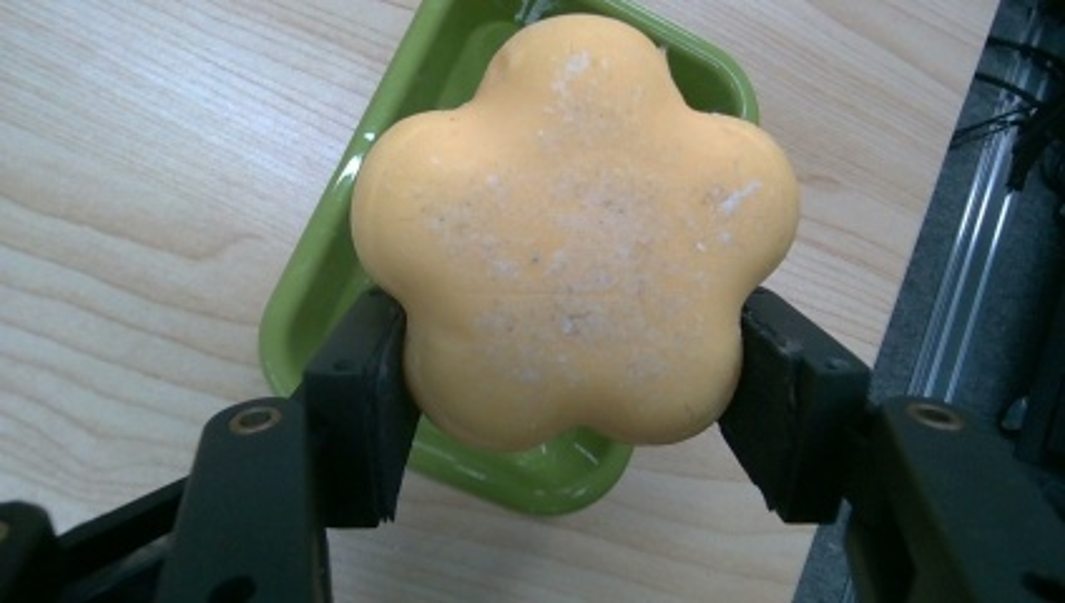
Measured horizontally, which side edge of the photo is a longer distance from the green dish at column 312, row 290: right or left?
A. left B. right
B
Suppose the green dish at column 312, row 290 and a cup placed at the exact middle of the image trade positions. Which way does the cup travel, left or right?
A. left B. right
A
